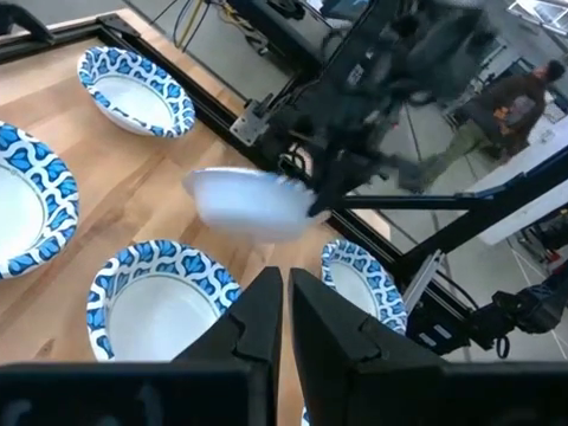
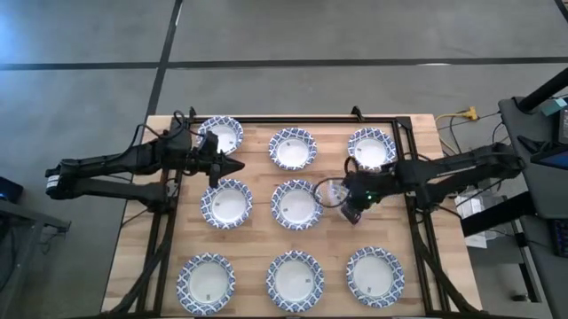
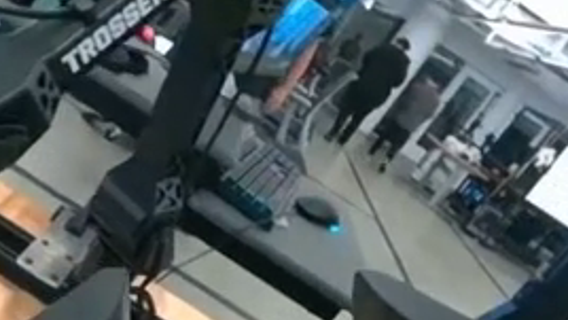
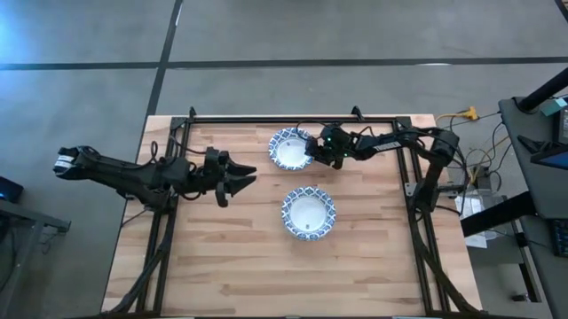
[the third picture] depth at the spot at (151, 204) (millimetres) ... 611
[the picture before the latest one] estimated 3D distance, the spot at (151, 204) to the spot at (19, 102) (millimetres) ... 233
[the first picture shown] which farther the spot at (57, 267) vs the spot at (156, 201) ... spot at (156, 201)
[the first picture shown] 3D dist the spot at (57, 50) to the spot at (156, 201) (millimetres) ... 316
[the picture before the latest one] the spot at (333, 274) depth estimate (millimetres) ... 1275
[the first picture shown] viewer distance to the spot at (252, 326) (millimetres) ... 69
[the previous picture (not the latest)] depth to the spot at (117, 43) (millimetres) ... 452
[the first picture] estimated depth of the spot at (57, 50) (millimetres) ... 590
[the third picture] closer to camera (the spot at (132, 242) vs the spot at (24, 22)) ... spot at (24, 22)
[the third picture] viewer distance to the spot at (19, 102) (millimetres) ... 394
